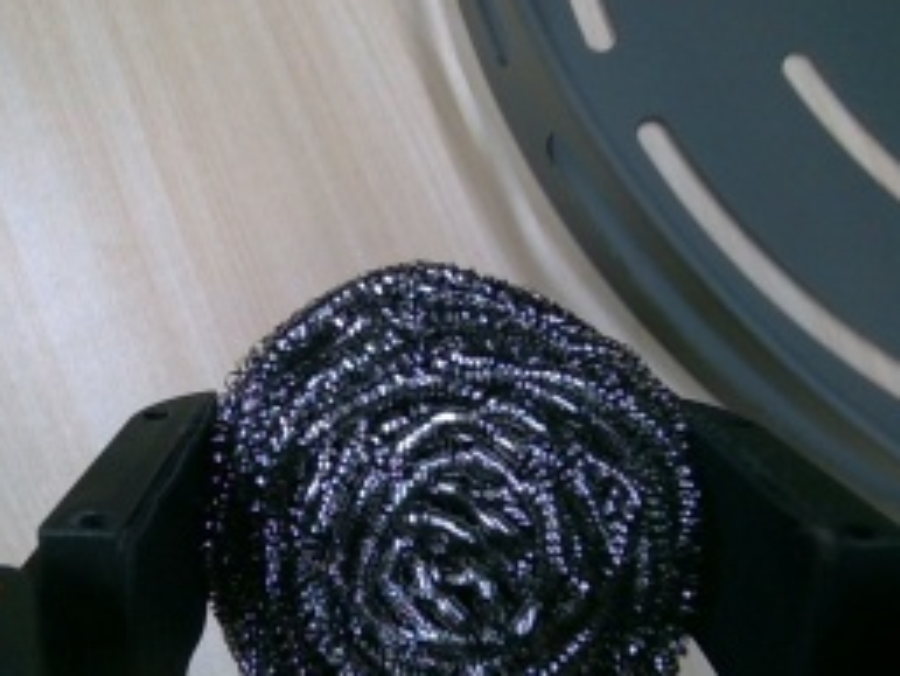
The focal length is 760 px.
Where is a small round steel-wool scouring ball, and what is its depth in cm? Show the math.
Position in the image: (457, 551)
Edge pixels: (217, 516), (699, 548)
Apparent size = sqrt((699 - 217)**2 + (548 - 516)**2) = 483 px
Physical size ~ 4.6 cm
Distance from the camera = focal length * physical size / apparent size = 760 * 4.6 / 483 = 7.2 cm
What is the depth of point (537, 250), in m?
0.19
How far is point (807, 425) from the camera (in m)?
0.17
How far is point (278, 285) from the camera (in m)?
0.19
